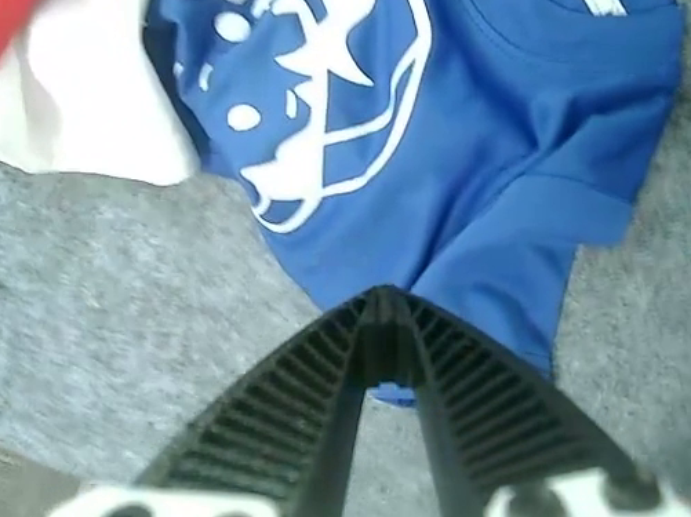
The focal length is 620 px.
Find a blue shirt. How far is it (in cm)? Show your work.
Pixel: (425, 58)
Endpoints: (185, 119), (665, 119)
Apparent span = 665 - 185 = 480 px
Actual span ≈ 18.0 cm
Depth = focal length × actual span / apparent span = 620 × 18.0 / 480 = 23.2 cm
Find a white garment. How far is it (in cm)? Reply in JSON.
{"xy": [79, 97], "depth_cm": 23.6}
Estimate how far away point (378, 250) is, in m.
0.238
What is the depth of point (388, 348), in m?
0.119
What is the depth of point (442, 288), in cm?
23.1
